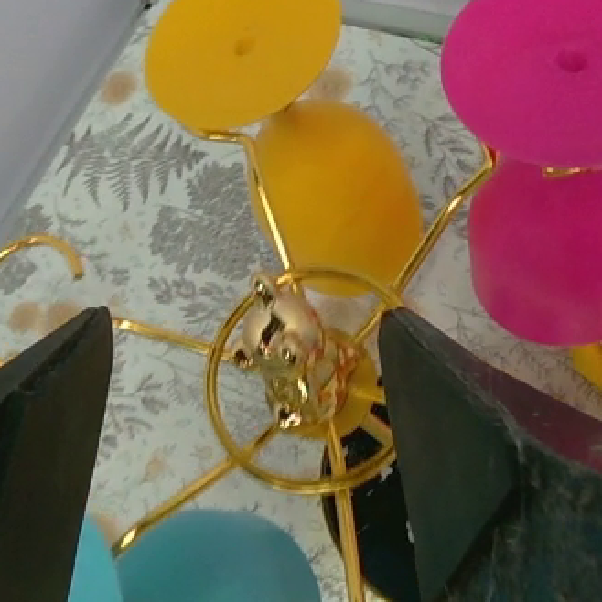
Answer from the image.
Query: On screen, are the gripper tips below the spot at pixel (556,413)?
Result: No.
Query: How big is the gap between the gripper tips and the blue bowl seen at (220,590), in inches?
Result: ~6.2 inches.
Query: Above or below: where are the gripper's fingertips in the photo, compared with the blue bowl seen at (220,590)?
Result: Above.
